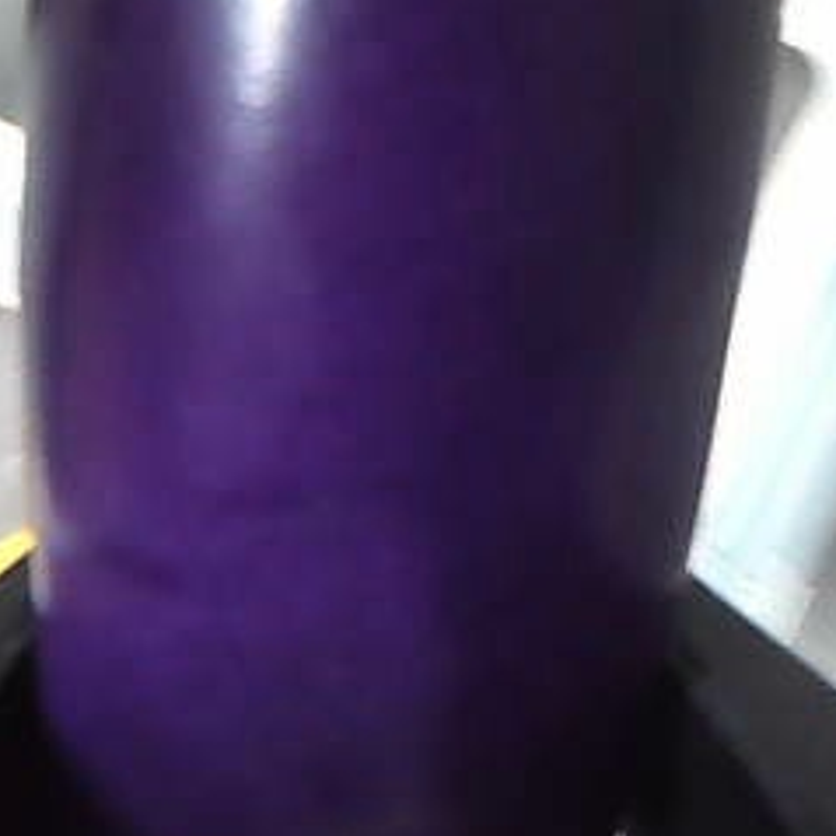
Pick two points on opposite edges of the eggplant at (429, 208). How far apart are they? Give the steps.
Actual span ≈ 3.8 cm
Edges: (29, 195), (749, 220)
Span in pixels = √((749 − 29)² + (220 − 195)²) = 720 px
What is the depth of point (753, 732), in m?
0.087
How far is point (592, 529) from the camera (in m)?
0.081
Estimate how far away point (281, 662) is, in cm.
7.9
